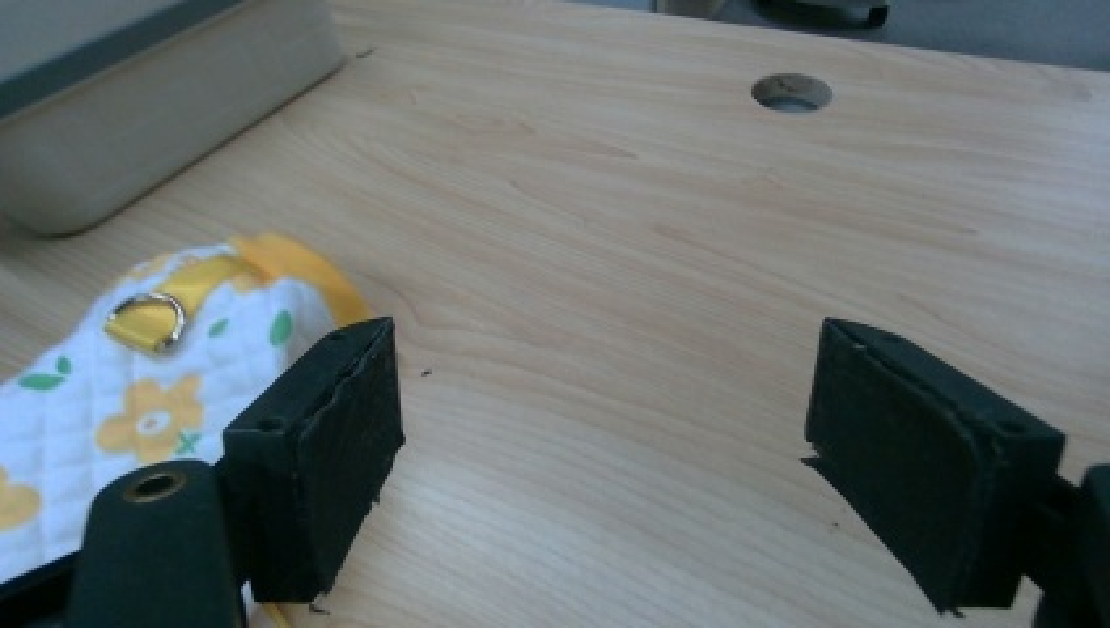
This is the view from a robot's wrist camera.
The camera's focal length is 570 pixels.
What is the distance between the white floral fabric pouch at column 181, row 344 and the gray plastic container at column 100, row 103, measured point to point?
227 millimeters

